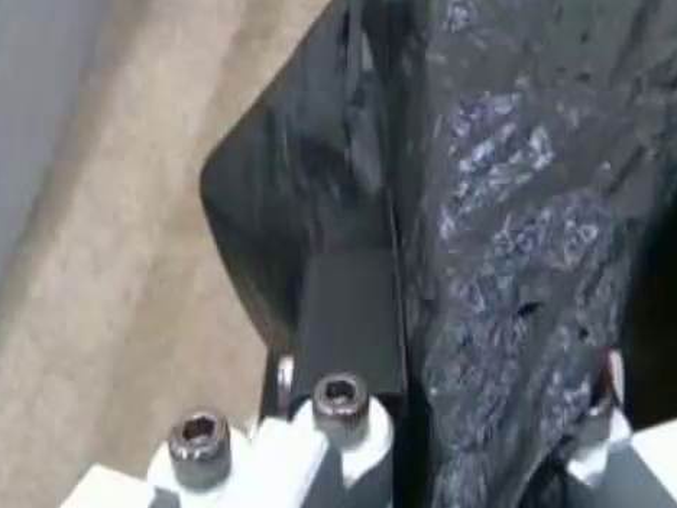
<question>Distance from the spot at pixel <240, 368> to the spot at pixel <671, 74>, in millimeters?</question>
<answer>499</answer>
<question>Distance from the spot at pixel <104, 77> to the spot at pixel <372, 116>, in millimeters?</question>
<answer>678</answer>
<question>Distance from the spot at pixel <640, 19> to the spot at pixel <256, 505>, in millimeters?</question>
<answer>82</answer>
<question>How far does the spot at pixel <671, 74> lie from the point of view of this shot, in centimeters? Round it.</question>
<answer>11</answer>
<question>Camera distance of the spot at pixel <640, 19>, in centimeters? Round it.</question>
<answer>11</answer>
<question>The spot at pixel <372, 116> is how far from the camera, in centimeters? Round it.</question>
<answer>13</answer>
